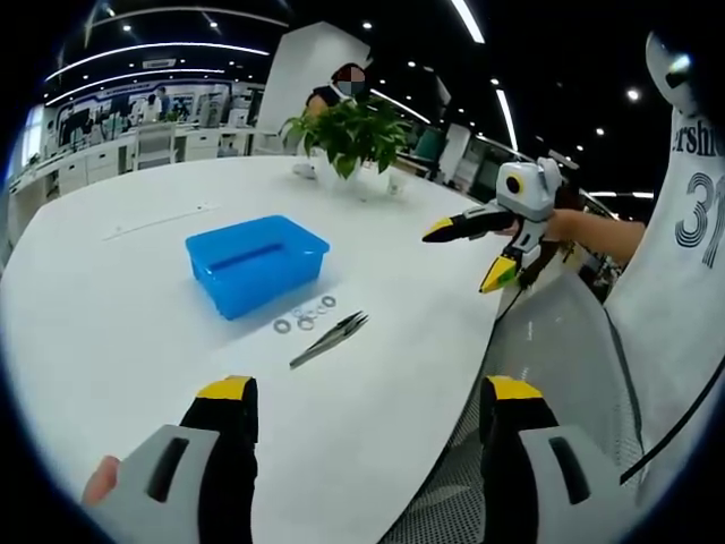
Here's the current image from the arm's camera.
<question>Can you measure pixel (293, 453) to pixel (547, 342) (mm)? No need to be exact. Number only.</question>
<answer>310</answer>
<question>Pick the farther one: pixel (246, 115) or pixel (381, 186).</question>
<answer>pixel (246, 115)</answer>
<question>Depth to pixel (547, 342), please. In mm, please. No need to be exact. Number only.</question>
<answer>234</answer>
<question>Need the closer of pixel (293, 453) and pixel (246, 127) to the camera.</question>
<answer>pixel (293, 453)</answer>
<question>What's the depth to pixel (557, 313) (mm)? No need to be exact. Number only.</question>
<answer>255</answer>
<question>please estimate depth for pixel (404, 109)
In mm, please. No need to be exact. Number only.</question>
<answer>3964</answer>
